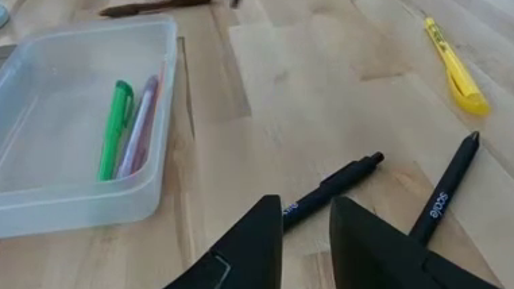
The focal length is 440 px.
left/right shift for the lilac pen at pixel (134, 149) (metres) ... 0.103 left
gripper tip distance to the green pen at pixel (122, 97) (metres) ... 0.271
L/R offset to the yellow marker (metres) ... 0.132 right
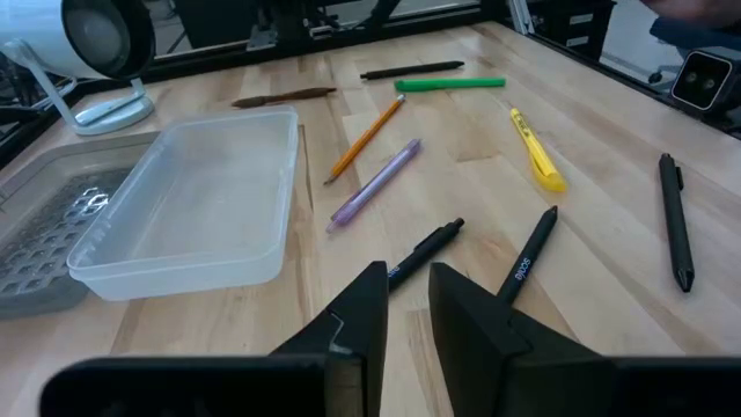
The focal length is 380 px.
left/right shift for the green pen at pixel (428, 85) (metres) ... 0.060 right
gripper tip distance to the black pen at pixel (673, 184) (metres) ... 0.279
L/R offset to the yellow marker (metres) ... 0.133 right
